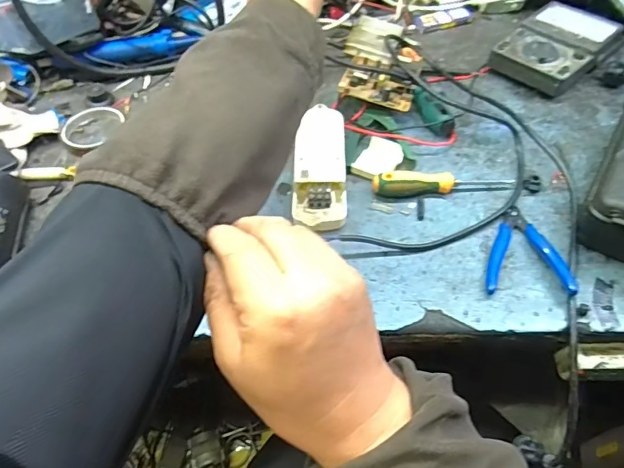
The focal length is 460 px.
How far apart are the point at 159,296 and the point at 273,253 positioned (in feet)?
0.202

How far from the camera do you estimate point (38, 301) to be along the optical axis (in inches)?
7.67

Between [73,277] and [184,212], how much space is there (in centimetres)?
7.3

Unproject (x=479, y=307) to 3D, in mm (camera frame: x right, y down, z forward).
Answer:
(165, 73, 459)

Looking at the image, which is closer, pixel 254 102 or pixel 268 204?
pixel 254 102

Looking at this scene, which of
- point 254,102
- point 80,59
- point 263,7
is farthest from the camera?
point 80,59

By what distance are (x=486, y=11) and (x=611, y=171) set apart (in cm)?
44.0

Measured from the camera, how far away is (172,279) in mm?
234

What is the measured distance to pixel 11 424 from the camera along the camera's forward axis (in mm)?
160

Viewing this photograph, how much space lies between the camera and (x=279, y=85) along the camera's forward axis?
0.331 metres

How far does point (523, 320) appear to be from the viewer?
447mm

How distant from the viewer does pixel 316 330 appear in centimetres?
21.9

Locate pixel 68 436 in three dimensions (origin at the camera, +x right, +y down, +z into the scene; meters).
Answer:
(-0.095, 0.078, 0.174)

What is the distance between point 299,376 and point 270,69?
0.720 feet

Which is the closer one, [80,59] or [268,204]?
[268,204]

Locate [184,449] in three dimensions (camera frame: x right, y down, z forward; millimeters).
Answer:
(-316, 533, 1118)

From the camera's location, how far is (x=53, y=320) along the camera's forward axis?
0.623ft

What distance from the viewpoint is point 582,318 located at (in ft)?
1.462

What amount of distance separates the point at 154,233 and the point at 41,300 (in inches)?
2.44

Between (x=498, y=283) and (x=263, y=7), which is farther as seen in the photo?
(x=498, y=283)

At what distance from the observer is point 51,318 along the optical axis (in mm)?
191

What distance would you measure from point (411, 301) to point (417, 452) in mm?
241

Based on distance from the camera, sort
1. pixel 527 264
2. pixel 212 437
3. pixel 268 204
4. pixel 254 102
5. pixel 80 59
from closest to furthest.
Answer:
1. pixel 254 102
2. pixel 527 264
3. pixel 268 204
4. pixel 80 59
5. pixel 212 437
